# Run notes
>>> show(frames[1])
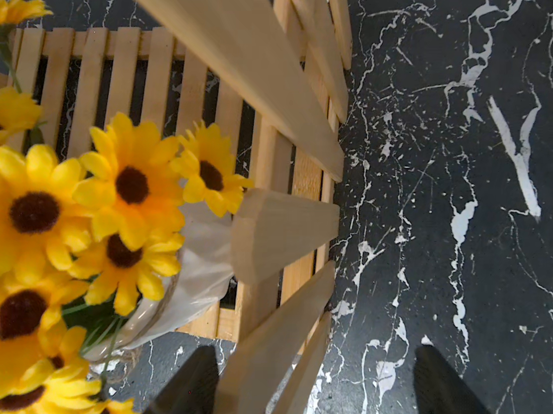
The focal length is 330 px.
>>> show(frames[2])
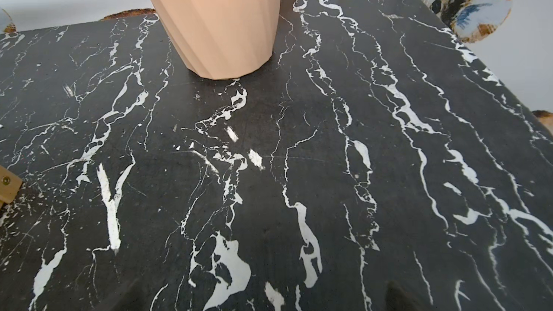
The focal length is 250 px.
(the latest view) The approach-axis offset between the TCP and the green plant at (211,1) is 16.2cm.
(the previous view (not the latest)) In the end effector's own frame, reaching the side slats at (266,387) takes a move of 1.6cm to the left, 1.1cm down and 0.0cm back.
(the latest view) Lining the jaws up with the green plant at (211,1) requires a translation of 4.4cm to the left and 9.7cm up.
